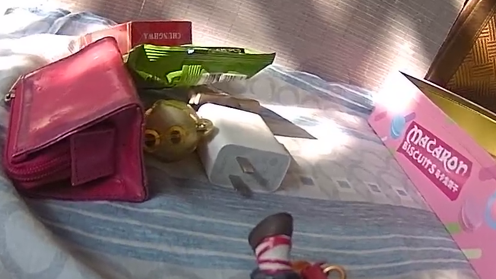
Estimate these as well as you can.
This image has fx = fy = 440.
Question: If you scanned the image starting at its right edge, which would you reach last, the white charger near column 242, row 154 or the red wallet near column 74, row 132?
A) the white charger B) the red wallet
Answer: B) the red wallet

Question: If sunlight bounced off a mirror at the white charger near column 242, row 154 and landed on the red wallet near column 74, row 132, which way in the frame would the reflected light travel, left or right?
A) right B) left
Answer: B) left

